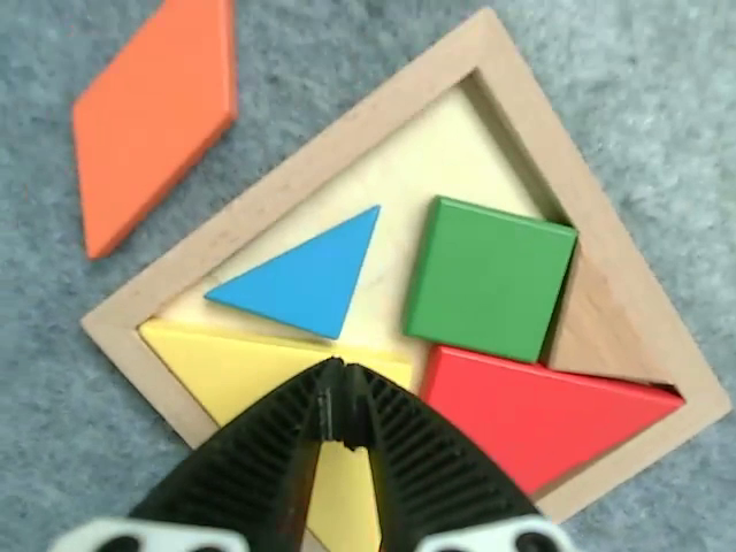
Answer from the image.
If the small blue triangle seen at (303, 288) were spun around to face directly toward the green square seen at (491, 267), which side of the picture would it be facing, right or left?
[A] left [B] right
B
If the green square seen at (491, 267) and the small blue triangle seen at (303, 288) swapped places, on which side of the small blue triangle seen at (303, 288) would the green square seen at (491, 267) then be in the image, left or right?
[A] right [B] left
B
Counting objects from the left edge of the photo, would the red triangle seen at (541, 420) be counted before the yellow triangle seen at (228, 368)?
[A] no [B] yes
A
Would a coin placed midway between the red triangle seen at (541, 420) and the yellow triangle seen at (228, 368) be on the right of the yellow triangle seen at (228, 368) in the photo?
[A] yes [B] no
A
